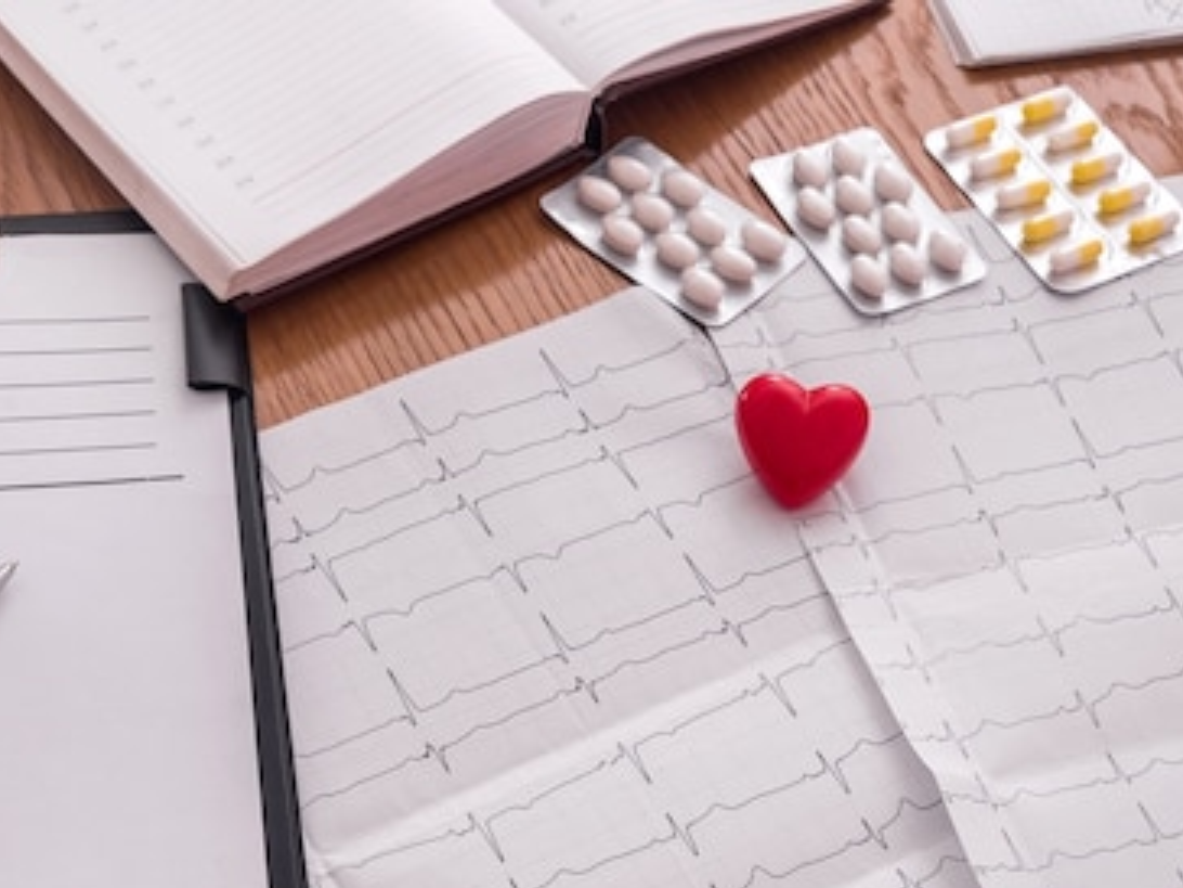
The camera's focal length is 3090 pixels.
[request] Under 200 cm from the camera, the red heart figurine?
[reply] Yes
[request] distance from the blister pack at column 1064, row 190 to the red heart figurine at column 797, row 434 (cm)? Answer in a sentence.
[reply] The segment joining the blister pack at column 1064, row 190 and the red heart figurine at column 797, row 434 has a length of 15.1 cm.
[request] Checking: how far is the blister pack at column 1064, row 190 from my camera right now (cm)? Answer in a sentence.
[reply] Along the camera's viewing axis, the blister pack at column 1064, row 190 is 100.1 cm out.
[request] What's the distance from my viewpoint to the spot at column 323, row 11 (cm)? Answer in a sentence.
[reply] From the lens, the spot at column 323, row 11 is about 98.0 cm away.
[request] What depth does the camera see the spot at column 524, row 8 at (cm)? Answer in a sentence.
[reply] Looking through the camera, the spot at column 524, row 8 is about 99.3 cm away.
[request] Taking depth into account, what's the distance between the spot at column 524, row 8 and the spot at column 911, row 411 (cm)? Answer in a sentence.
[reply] The vector from the spot at column 524, row 8 to the spot at column 911, row 411 has a length of 18.6 cm.
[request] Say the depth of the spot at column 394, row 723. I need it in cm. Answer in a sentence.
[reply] The camera sees the spot at column 394, row 723 at a depth of 87.2 cm.
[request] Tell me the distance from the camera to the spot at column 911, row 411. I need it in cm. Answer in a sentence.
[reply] From the lens, the spot at column 911, row 411 is about 94.8 cm away.
